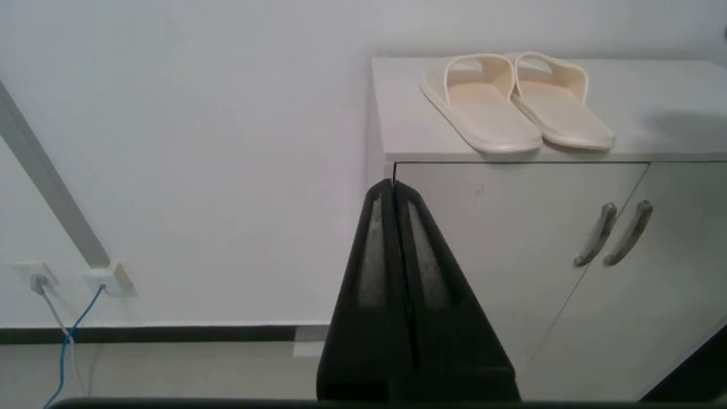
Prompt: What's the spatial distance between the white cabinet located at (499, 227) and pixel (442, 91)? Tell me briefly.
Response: Somewhere around 5.1 inches.

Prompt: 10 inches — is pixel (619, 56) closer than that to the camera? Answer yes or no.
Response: No.

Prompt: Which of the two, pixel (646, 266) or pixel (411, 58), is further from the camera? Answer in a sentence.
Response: Pixel (411, 58) is the farther one.

